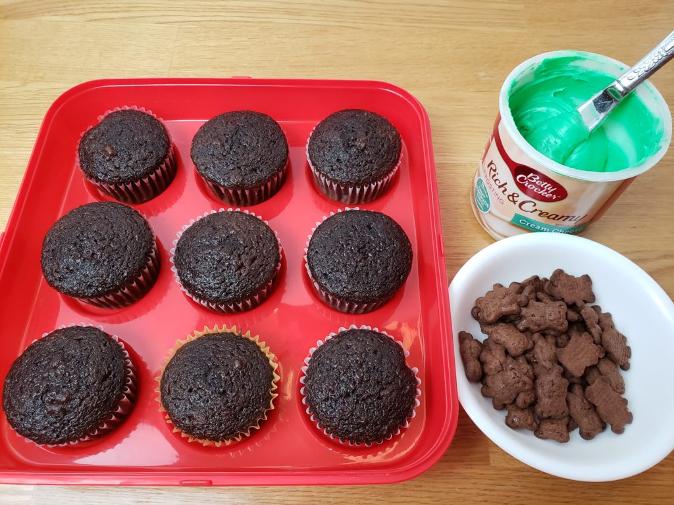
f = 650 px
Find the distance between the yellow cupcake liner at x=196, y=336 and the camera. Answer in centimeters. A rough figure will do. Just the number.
37

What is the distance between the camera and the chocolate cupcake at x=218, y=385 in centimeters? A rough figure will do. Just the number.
34

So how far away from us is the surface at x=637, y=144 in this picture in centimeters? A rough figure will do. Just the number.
37

